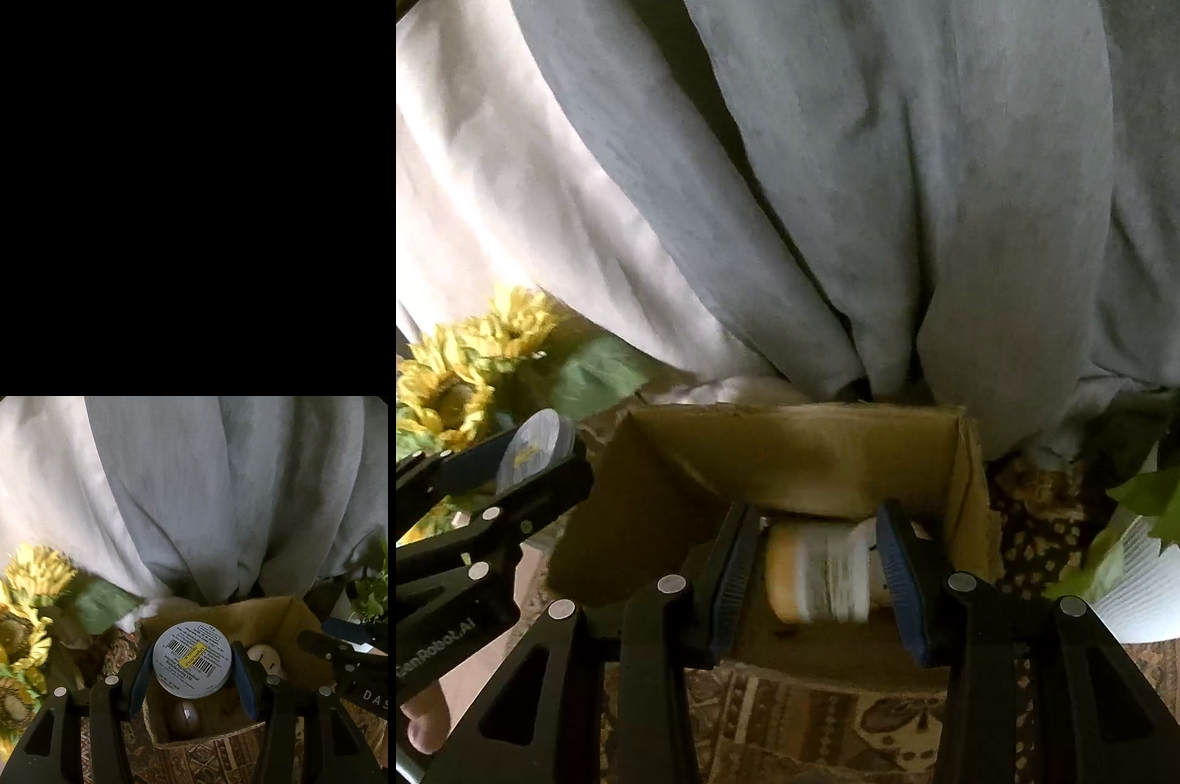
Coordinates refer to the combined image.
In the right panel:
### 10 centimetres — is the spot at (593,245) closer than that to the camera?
no

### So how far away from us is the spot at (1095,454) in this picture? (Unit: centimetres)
The depth of the spot at (1095,454) is 26.1 centimetres.

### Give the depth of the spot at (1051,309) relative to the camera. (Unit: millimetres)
In camera coordinates, the spot at (1051,309) has a depth of 148 millimetres.

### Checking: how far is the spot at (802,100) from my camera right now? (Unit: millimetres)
The range from the camera to the spot at (802,100) is 136 millimetres.

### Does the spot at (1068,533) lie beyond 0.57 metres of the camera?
no

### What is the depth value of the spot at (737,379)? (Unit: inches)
In this image, the depth of the spot at (737,379) is roughly 15.1 inches.

